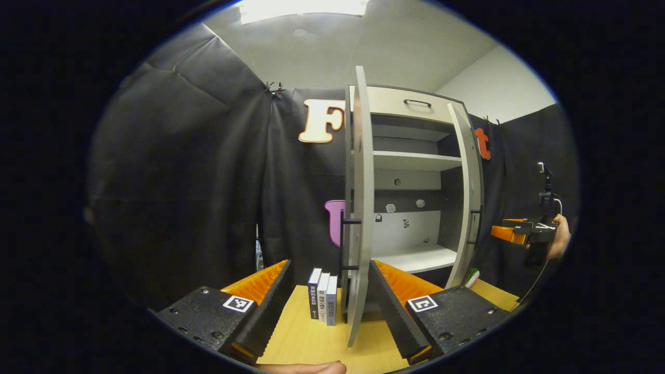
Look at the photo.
[request] In three-dimensional space, how far apart are the tall cabinet at 410,171 and pixel 377,178, in cm?
[reply] 17.6
[request] distance from camera to the tall cabinet at 410,171, in cm?
[reply] 73.6
[request] So how far away from us is pixel 276,182 in this picture, in cm?
[reply] 75.1
[request] Work out how far pixel 378,177 is from the camera's viewpoint. (in cm)
[reply] 74.7
[request] Please estimate how far pixel 262,226 lies from pixel 242,170. (in cm)
[reply] 31.0
[request] What distance is pixel 262,226 from the camera at, in cm?
[reply] 71.3
[request] Find the distance between pixel 377,178 and the camera. (in cm)
[reply] 74.7
[request] i need the depth for pixel 439,96
(in cm)
[reply] 47.3
